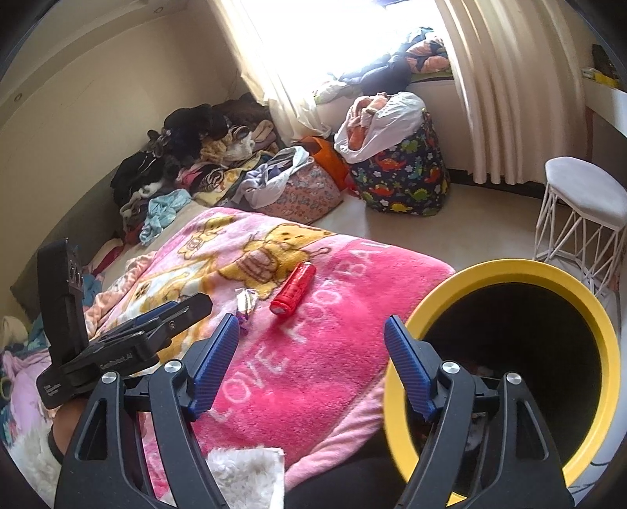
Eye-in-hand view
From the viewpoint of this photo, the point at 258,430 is 20 cm away.
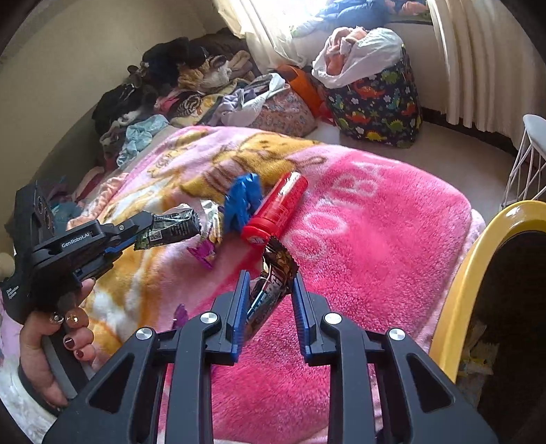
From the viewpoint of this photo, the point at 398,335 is 6 cm away.
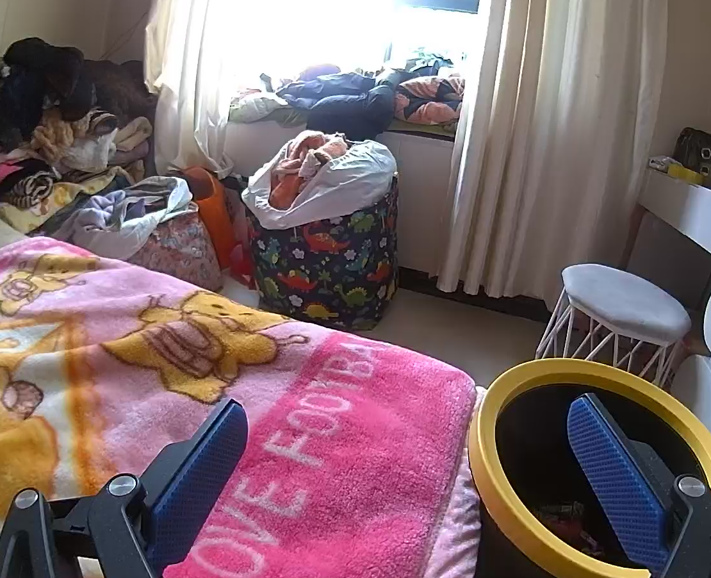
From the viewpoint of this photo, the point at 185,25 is 135 cm away.
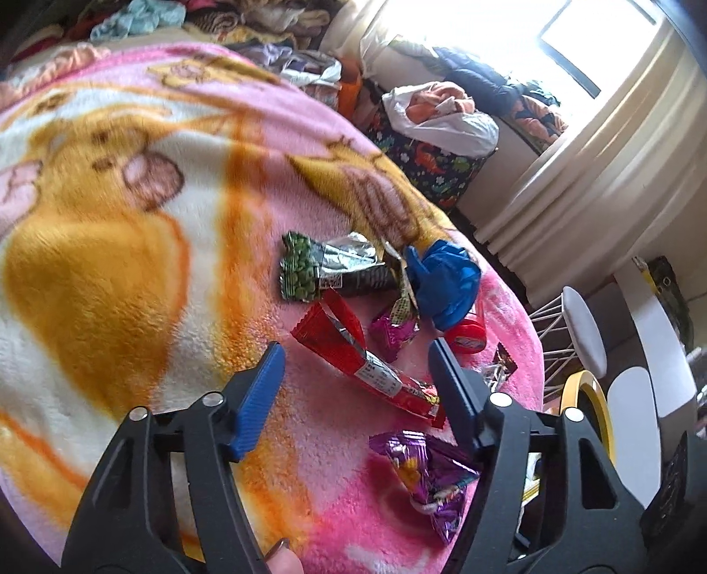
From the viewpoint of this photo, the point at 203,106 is 23 cm away.
